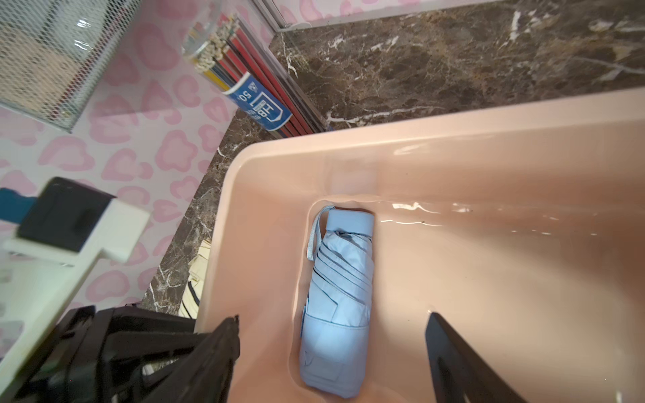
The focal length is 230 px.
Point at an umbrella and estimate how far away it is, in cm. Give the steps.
Pixel: (340, 303)
Endpoints: (307, 299), (371, 305)
Size in pixels = sqrt((371 - 307)**2 + (305 - 299)**2) = 64 px
Actual size ~ 6.2 cm
Distance = focal length * actual size / size in pixels = 230 * 6.2 / 64 = 22.3 cm
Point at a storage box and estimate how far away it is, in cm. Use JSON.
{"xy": [418, 132], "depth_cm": 12.4}
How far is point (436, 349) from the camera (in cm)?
8.5
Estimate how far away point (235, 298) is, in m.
0.178
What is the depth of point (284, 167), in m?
0.183
